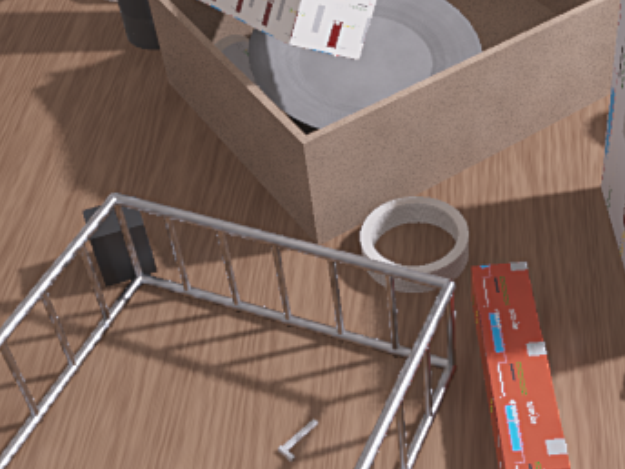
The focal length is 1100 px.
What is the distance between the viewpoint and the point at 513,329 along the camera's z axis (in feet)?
2.75

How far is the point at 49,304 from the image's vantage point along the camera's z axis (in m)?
0.85

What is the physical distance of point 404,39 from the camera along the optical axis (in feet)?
3.63

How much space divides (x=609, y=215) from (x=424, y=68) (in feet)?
0.80

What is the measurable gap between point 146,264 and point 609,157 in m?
0.41

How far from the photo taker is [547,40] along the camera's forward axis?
0.98 meters

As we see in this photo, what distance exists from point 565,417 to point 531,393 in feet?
0.16

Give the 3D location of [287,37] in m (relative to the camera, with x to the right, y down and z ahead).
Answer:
(-0.021, -0.166, 0.927)

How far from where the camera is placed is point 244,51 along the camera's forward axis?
1.10 meters

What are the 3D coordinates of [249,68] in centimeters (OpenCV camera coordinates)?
(-6.1, -16.2, 107.7)

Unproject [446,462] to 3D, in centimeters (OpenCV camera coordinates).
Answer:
(9.8, 16.8, 81.0)

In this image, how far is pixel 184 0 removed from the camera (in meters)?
1.11

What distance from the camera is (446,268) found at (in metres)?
0.92

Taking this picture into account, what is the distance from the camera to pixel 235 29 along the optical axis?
116.7 cm

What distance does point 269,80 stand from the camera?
1053 mm
